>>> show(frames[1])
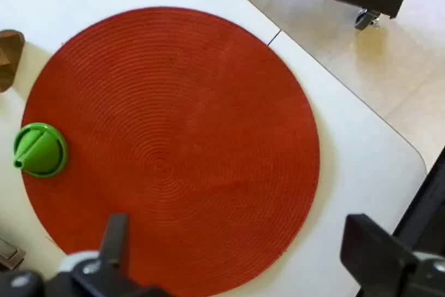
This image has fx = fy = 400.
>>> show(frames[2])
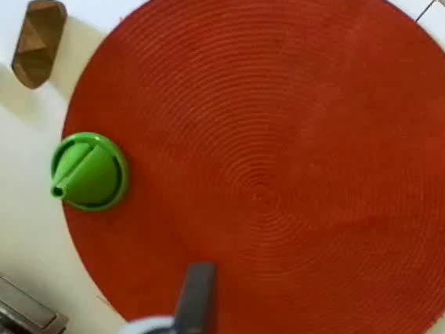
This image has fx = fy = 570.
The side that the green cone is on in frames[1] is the left.
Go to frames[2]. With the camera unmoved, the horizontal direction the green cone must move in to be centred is right.
